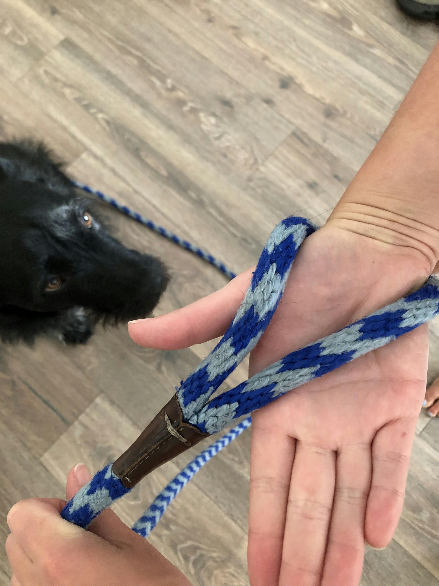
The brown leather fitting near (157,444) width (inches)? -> 0.7 in
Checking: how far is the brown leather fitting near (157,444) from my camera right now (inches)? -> 8.8 in
